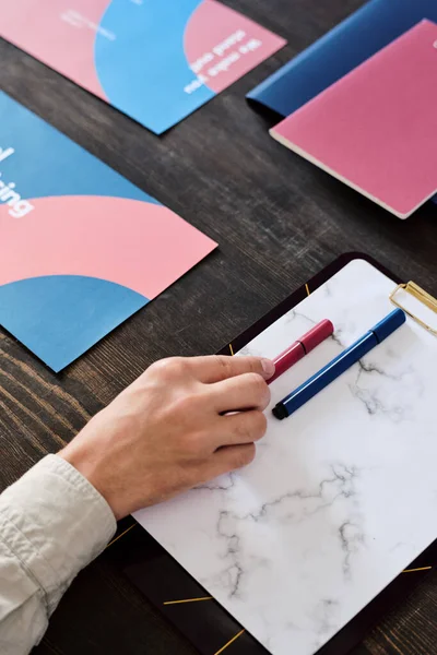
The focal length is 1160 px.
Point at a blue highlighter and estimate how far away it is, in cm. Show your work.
Location: (339, 365)
Opposite edges: (275, 416), (403, 312)
Size in pixels = √((403 − 275)² + (416 − 312)²) = 165 px
Real size ≈ 11.9 cm
Distance from the camera = focal length × real size / size in pixels = 1160 × 11.9 / 165 = 83.7 cm
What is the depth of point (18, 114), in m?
1.026
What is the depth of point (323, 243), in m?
0.920
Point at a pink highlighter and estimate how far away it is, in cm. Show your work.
Location: (302, 347)
Opposite edges: (267, 381), (330, 322)
Size in pixels = √((330 − 267)² + (381 − 322)²) = 86 px
Real size ≈ 6.3 cm
Distance from the camera = focal length × real size / size in pixels = 1160 × 6.3 / 86 = 85.0 cm
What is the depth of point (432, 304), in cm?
87.3
